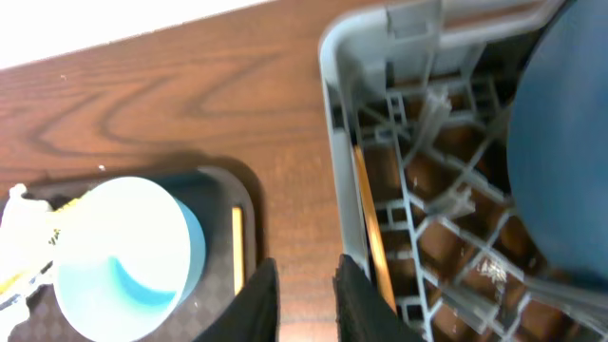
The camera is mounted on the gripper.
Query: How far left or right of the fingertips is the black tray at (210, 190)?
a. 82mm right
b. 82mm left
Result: b. 82mm left
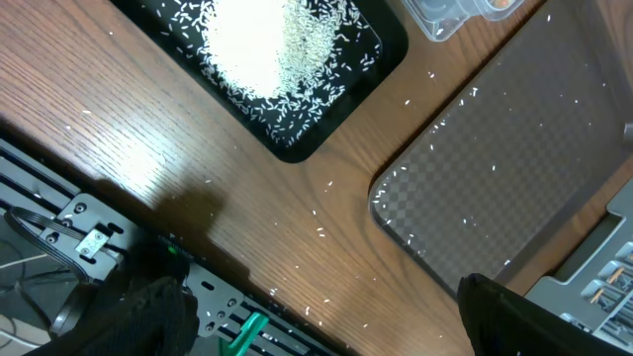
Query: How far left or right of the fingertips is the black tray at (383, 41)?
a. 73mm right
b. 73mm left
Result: a. 73mm right
